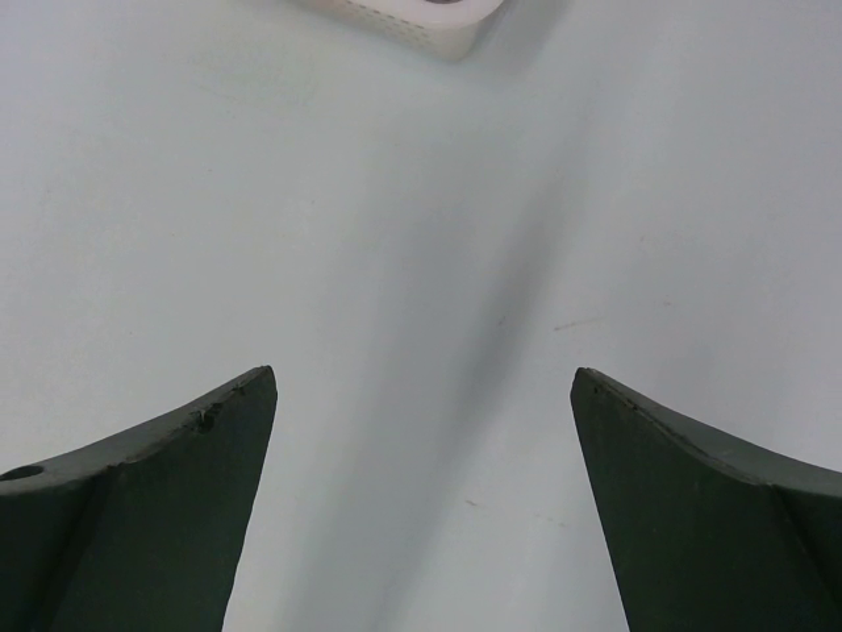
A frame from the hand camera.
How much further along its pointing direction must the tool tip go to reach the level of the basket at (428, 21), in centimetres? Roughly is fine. 23
